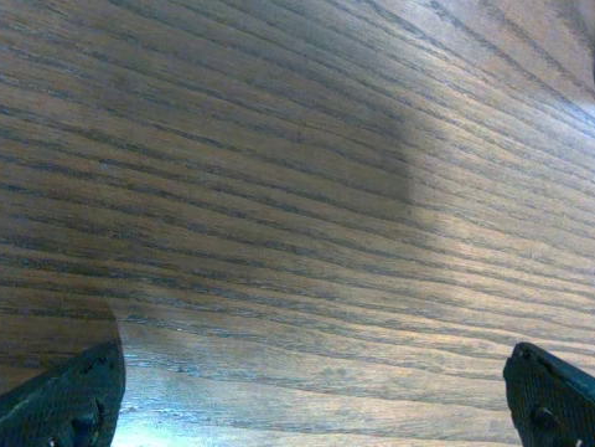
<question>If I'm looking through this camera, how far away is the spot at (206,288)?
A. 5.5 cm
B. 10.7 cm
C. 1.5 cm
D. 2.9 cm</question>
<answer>B</answer>
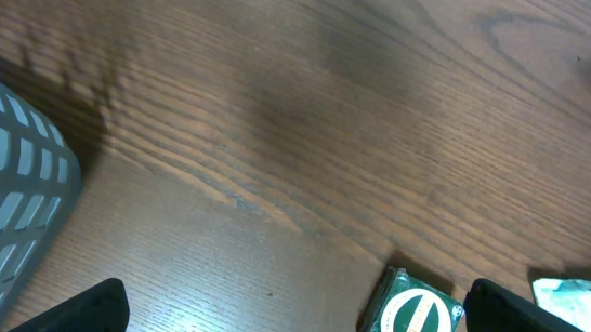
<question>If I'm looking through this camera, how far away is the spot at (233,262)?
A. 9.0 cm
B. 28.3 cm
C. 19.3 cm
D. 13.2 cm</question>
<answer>B</answer>
